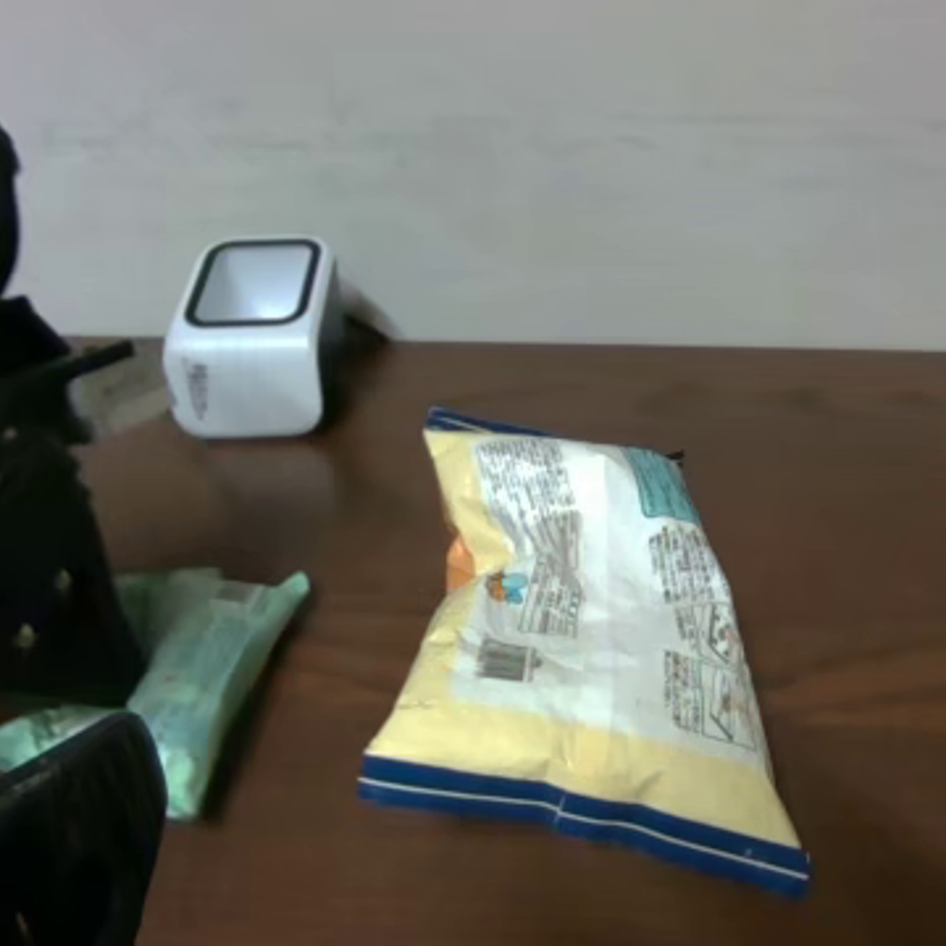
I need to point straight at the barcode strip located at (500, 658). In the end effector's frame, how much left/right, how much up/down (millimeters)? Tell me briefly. Move 25 millimeters to the left and 93 millimeters down.
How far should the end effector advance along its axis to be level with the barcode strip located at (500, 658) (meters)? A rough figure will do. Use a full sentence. Along the tool axis, the barcode strip located at (500, 658) sits beyond the tool tip by 0.15 meters.
